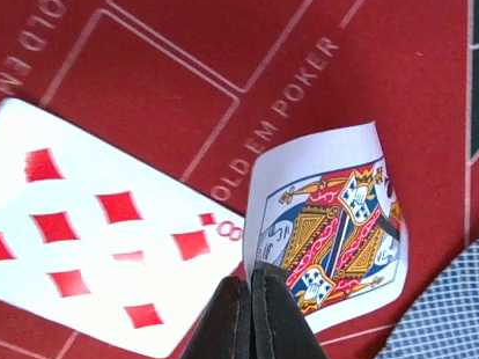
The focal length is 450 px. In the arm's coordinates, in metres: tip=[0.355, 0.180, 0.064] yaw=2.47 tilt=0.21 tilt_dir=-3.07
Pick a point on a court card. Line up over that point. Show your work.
Court card: pixel (334, 225)
Where the gripper would land: (227, 200)
Offset right in the image ≈ 0.028 m
Offset up in the image ≈ 0.000 m
Image right, in the arm's axes = (cos(yaw), sin(yaw)) = (cos(2.47), sin(2.47)) = (-0.783, 0.622)
Image up, in the arm's axes = (-sin(yaw), cos(yaw)) = (-0.622, -0.783)
Move = offset right × image right + offset up × image up = 0.028 × (-0.783, 0.622) + 0.000 × (-0.622, -0.783) = (-0.022, 0.017) m
New position = tip + move = (0.355, 0.180) + (-0.022, 0.017) = (0.333, 0.197) m
Distance to move = √((-0.022)² + 0.017²) = 0.028 m
Lined up already (within 0.02 m)? 0.028 ≥ 0.02, so no
